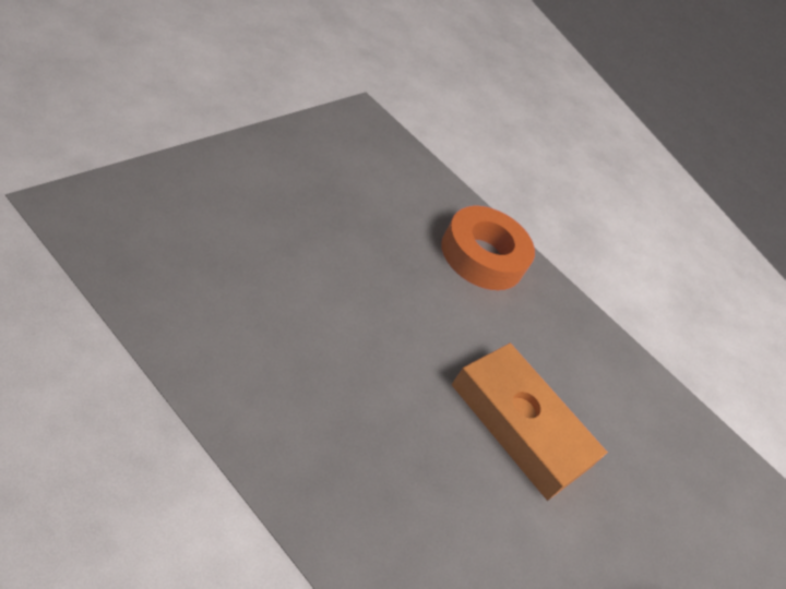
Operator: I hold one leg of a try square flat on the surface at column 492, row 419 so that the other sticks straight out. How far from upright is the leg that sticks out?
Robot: 90°
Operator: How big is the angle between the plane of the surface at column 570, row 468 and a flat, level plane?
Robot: 0°
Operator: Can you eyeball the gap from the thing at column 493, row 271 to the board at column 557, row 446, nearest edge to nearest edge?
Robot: 0.059 m
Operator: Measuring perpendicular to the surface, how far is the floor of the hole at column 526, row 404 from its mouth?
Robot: 0.007 m
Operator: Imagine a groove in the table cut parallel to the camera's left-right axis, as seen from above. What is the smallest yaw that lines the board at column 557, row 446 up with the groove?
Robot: 51°
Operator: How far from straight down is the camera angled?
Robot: 45°
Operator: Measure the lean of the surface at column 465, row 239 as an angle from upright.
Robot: 90°
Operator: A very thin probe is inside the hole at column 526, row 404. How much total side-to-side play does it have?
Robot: 0.018 m
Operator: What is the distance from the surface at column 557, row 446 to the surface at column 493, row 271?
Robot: 0.130 m
